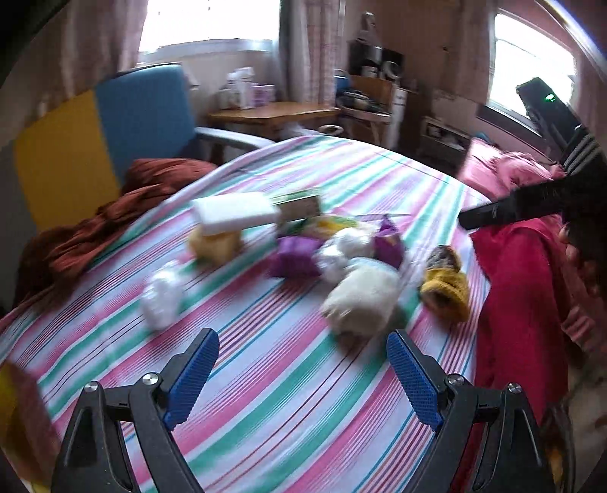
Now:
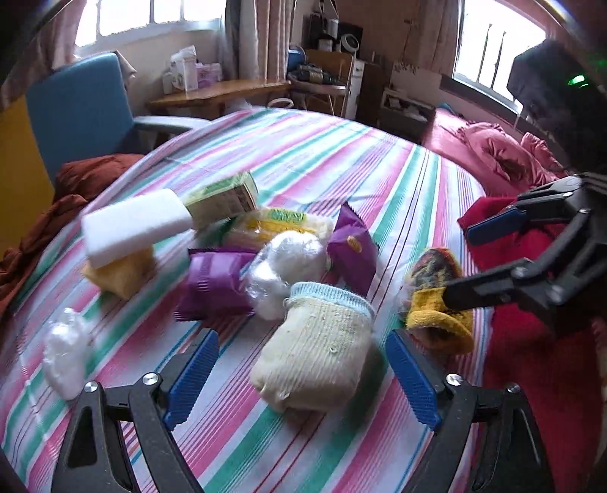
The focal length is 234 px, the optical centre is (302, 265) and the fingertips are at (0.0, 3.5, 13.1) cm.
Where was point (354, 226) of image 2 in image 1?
[391, 230]
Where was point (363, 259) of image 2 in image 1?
[395, 249]
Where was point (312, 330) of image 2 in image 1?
[363, 280]
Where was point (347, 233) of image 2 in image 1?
[386, 233]
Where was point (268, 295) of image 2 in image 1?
[334, 265]
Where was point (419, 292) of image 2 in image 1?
[429, 270]
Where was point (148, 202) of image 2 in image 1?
[244, 198]
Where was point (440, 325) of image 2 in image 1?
[442, 291]
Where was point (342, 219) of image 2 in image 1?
[383, 225]
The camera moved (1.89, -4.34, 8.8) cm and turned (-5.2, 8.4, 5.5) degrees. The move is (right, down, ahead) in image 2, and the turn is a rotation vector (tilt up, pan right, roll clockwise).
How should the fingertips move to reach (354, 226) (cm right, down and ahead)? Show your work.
Same point in image 1: (391, 230)
Lens distortion: too large to triangulate
Depth by eye ≈ 18.4 cm
Right of the camera = (x - centre x) * depth / focal length = (354 - 302) * 18.4 / 234 = 4.1 cm
Down from the camera = (y - centre y) * depth / focal length = (226 - 265) * 18.4 / 234 = -3.1 cm
Offset = (right, down, depth) - fingertips = (4.1, -3.1, 18.4) - (0.0, 3.5, 13.1) = (4.1, -6.6, 5.3) cm
Between the fingers? no
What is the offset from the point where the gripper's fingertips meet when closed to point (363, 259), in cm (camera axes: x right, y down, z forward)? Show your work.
Same point in image 1: (395, 249)
Lens distortion: small
With the camera's turn undone = (395, 249) rotated by (5.2, -8.4, -5.5) degrees = (355, 222)
Parallax in y = 222 - 259 = -37 px
Pixels from centre = 222 - 265 = -43 px
Depth = (focal length * move down - pixels from centre * move ahead) / parallax = (234 * (-4.34) - (-43) * 8.8) / (-37) = (-1015.56 - (-378.4)) / (-37) = -637.16 / (-37) = 17.2 cm
Right of the camera ≈ 4.6 cm
Down from the camera ≈ -0.5 cm
Offset = (right, down, depth) - fingertips = (4.6, -0.5, 17.2) - (0.0, 3.5, 13.1) = (4.6, -4.0, 4.1) cm
Between the fingers? no
